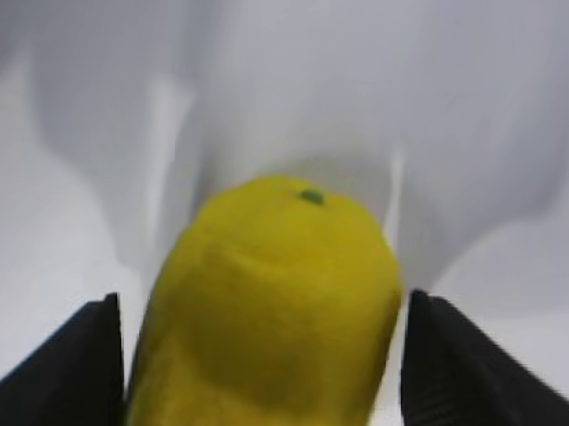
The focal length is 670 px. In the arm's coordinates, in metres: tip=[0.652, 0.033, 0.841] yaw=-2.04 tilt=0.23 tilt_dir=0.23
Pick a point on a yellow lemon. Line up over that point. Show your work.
Yellow lemon: pixel (256, 367)
Where the gripper would land: (259, 344)
Offset right in the image ≈ 0.001 m
Offset up in the image ≈ 0.004 m
Image right, in the arm's axes = (cos(yaw), sin(yaw)) = (cos(-2.04), sin(-2.04)) = (-0.452, -0.892)
Image up, in the arm's axes = (-sin(yaw), cos(yaw)) = (0.892, -0.452)
Move = offset right · image right + offset up · image up = 0.001 · (-0.452, -0.892) + 0.004 · (0.892, -0.452) = (0.003, -0.003) m
Goal = tip + move = (0.652, 0.033) + (0.003, -0.003) = (0.655, 0.030) m
Length of the move = √(0.003² + (-0.003)²) = 0.004 m
Lined up before moving (within 0.02 m)? 0.004 < 0.02, so yes
